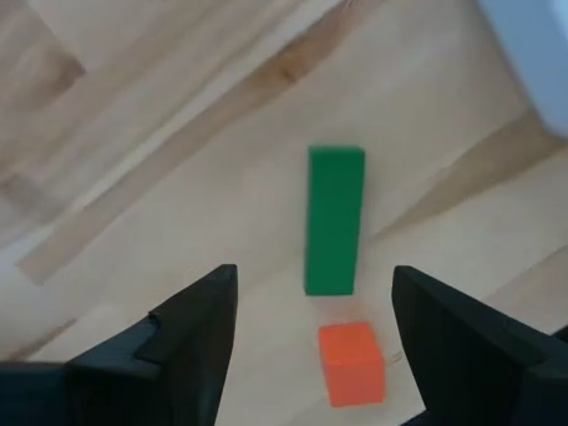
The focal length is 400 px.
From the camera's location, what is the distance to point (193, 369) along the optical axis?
0.226 ft

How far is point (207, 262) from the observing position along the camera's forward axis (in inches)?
8.38

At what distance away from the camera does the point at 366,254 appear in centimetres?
21.6

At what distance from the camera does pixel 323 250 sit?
204 millimetres

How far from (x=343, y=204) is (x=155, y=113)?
9.8cm

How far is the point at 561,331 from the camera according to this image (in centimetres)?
24.0

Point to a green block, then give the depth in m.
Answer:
[334,221], 0.199 m

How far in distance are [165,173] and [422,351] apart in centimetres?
14.7

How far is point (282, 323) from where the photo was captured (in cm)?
22.9

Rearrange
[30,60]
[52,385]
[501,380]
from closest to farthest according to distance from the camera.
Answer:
1. [52,385]
2. [501,380]
3. [30,60]

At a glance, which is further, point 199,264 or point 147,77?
point 199,264

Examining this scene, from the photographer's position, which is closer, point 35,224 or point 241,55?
point 241,55

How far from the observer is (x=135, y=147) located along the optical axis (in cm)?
19.0

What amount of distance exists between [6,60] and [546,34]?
21.8 cm

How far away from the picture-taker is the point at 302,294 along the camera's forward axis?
0.731 feet

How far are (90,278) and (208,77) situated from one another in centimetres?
12.1

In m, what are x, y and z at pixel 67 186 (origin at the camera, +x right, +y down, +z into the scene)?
(-0.104, -0.013, 0.194)

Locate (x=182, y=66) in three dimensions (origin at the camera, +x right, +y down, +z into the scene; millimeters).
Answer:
(-45, -65, 179)

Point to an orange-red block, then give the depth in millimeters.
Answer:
(351, 360), 206 millimeters
